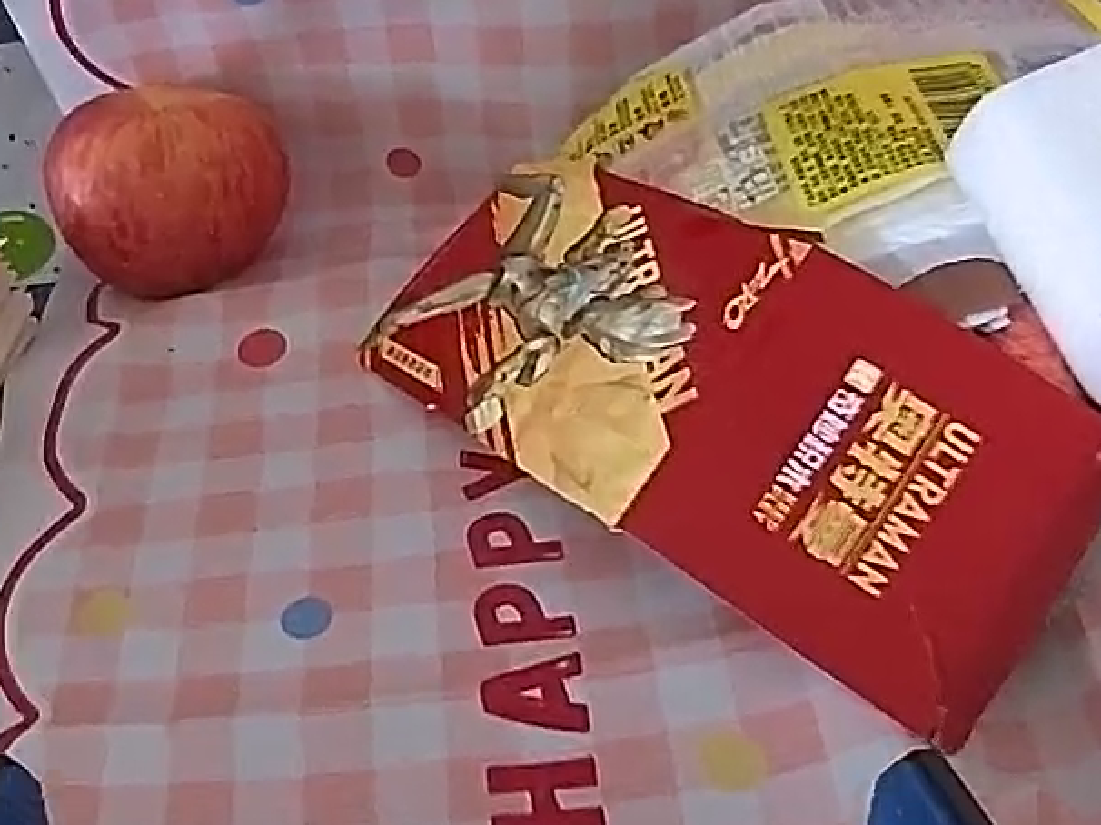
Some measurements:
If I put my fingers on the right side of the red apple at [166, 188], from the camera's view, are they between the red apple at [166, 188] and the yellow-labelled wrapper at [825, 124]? yes
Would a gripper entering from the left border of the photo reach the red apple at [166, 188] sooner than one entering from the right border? yes
